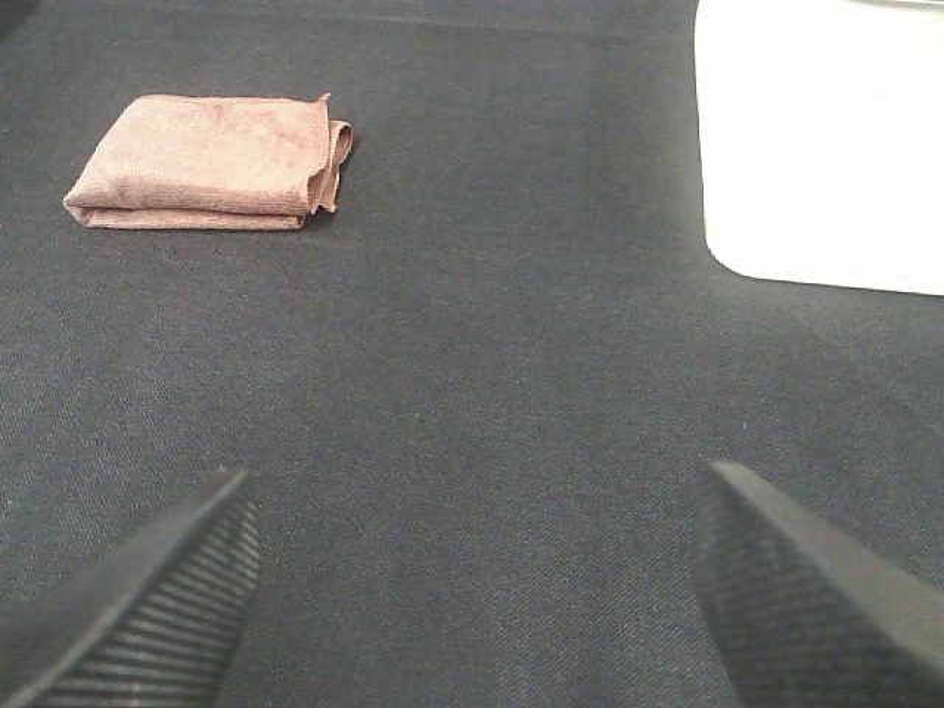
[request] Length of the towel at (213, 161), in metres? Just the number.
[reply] 0.174
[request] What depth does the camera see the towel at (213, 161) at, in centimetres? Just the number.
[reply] 51.6
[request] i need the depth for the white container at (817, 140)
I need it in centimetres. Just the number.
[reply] 55.3
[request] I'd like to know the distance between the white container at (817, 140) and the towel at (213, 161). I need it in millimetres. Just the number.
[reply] 439
